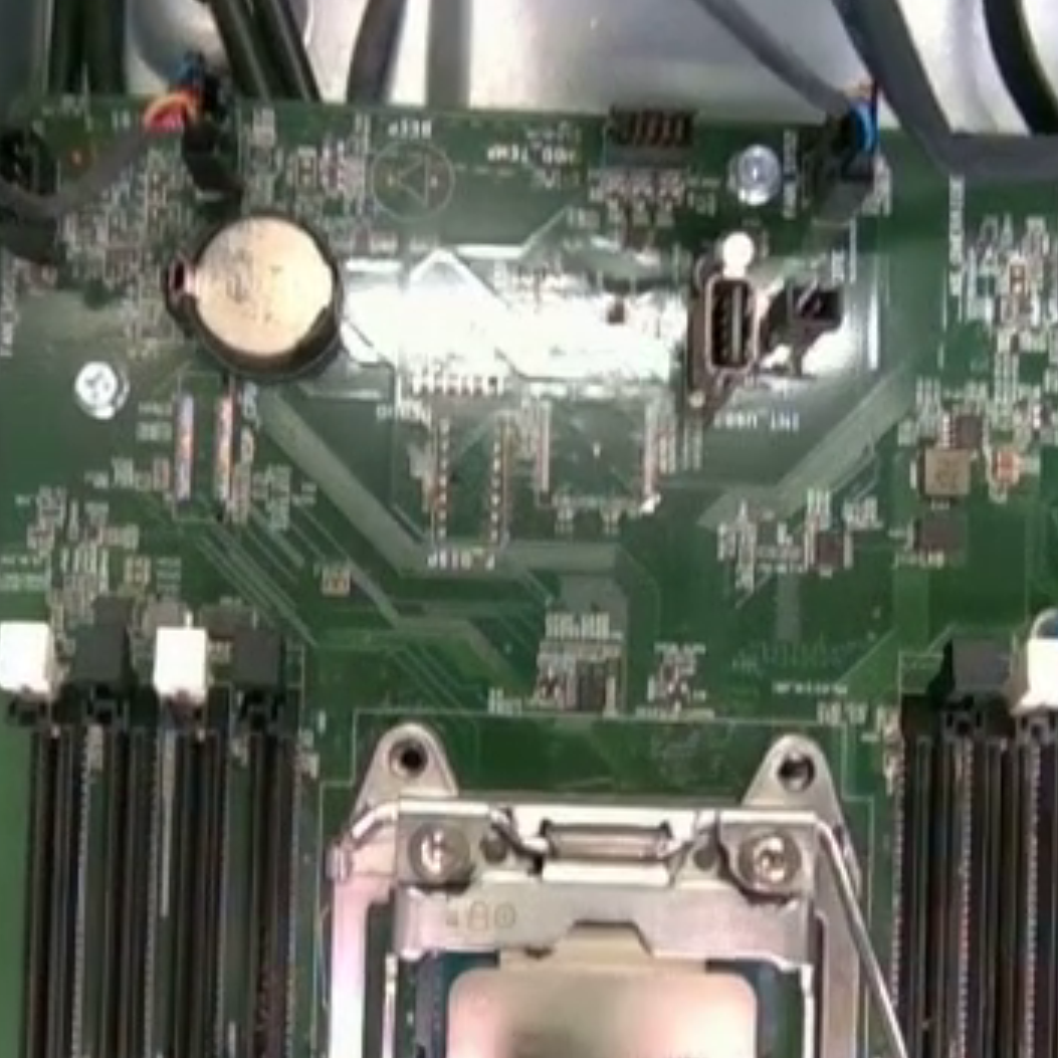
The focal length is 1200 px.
**Question:** If the round silver battery located at (269, 290) is pushed straight away from the cpu, which way does the round silver battery located at (269, 290) slide in the image, right or left?
**Answer:** Left.

**Question:** If the cpu were pushed directly away from the round silver battery located at (269, 290), would it move to the right or left in the image?
**Answer:** Right.

**Question:** If the picture were flipped upside down, would the cpu be below the round silver battery located at (269, 290)?
**Answer:** No.

